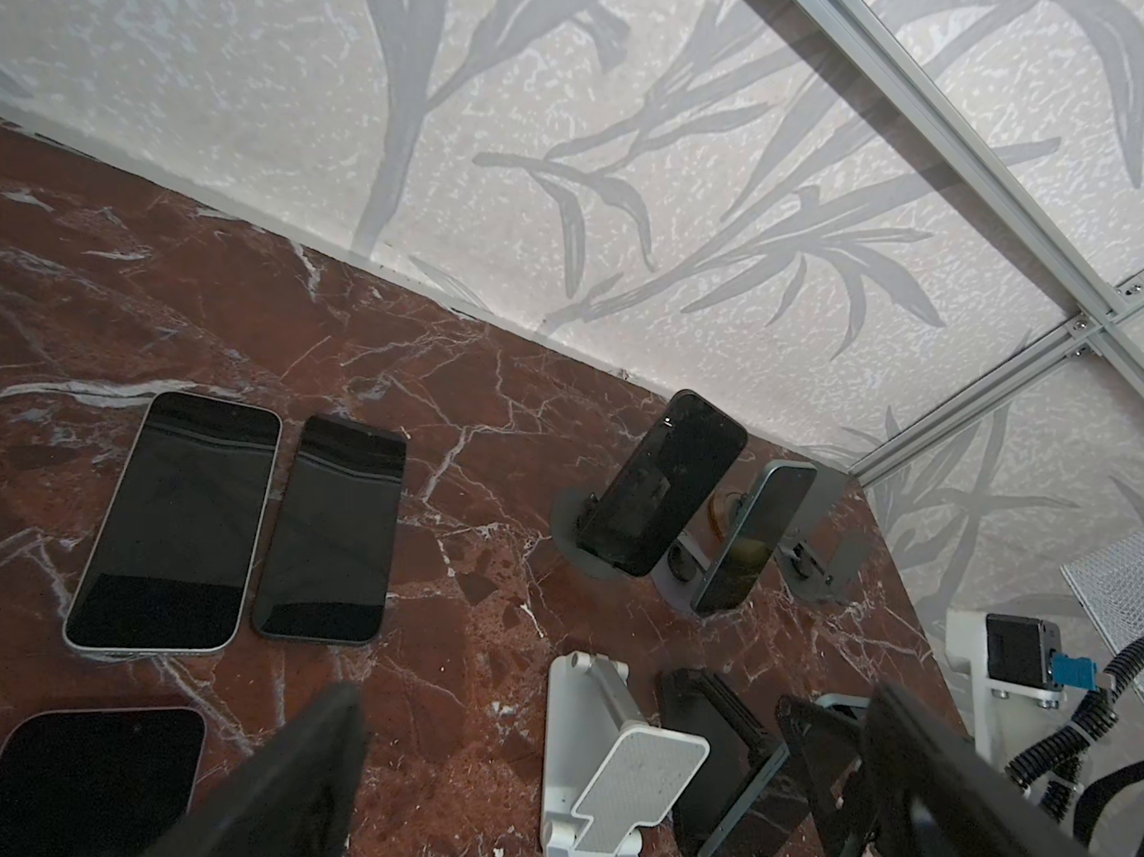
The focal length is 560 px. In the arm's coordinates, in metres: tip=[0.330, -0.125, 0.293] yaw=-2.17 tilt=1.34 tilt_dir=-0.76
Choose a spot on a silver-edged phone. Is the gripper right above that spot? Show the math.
Silver-edged phone: pixel (174, 525)
Going straight down, the gripper lands: below the image
Error right in the image ≈ -0.107 m
Error up in the image ≈ 0.152 m
Image right, in the arm's axes = (cos(yaw), sin(yaw)) = (cos(-2.17), sin(-2.17)) = (-0.564, -0.826)
Image up, in the arm's axes = (-sin(yaw), cos(yaw)) = (0.826, -0.564)
Move = error right × image right + error up × image up = -0.107 × (-0.564, -0.826) + 0.152 × (0.826, -0.564) = (0.186, 0.003) m
Goal = tip + move = (0.330, -0.125) + (0.186, 0.003) = (0.516, -0.122) m
Length of the move = √(0.186² + 0.003²) = 0.186 m
Lined up (within 0.02 m)? 0.186 ≥ 0.02, so no
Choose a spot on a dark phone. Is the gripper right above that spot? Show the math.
Dark phone: pixel (333, 532)
Going straight down, the gripper lands: below the image
Error right in the image ≈ -0.029 m
Error up in the image ≈ 0.177 m
Image right, in the arm's axes = (cos(yaw), sin(yaw)) = (cos(-2.17), sin(-2.17)) = (-0.564, -0.826)
Image up, in the arm's axes = (-sin(yaw), cos(yaw)) = (0.826, -0.564)
Move = error right × image right + error up × image up = -0.029 × (-0.564, -0.826) + 0.177 × (0.826, -0.564) = (0.163, -0.076) m
Goal = tip + move = (0.330, -0.125) + (0.163, -0.076) = (0.493, -0.201) m
Length of the move = √(0.163² + (-0.076)²) = 0.180 m
Lined up (within 0.02 m)? 0.180 ≥ 0.02, so no
